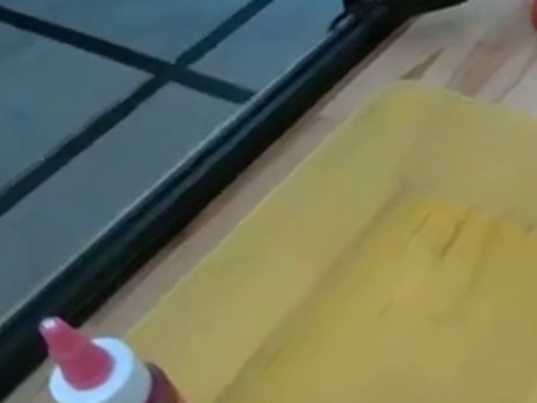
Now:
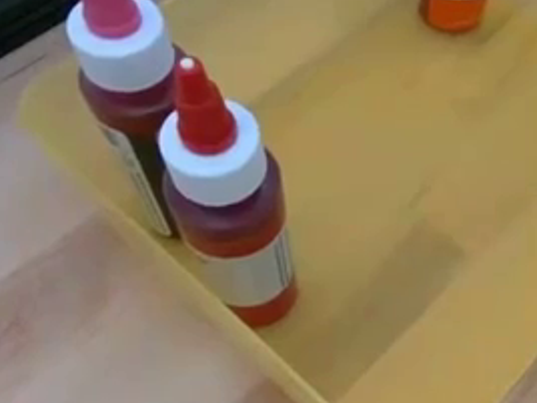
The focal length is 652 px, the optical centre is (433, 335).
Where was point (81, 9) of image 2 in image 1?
[59, 371]
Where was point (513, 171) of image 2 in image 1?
[501, 369]
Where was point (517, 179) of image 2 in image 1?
[507, 376]
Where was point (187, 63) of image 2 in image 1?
out of view
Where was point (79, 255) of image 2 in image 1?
out of view
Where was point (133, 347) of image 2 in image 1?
out of view
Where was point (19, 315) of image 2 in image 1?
out of view
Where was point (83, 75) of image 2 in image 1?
out of view
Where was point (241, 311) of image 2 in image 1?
out of view
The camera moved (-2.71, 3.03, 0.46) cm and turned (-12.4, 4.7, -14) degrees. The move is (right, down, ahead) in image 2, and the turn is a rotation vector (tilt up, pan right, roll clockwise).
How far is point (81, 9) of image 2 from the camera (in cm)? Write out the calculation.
Same point in image 1: (59, 371)
Lens distortion: too large to triangulate
Estimated depth ≈ 18.0 cm
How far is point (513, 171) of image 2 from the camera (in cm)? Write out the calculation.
Same point in image 1: (501, 369)
Lens distortion: small
Corrected for the turn = (501, 369) rotated by (12.4, -4.7, 14) degrees = (455, 238)
Disparity in y = 238 − 171 = 67 px
Pixels from centre = 238 − 335 = -97 px
Depth = (focal length × move down − pixels from centre × move ahead) ÷ disparity = (652 × 3.03 − (-97) × 0.46) ÷ 67 = (1975.56 − (-44.62)) ÷ 67 = 2020.18 ÷ 67 = 30.2 cm
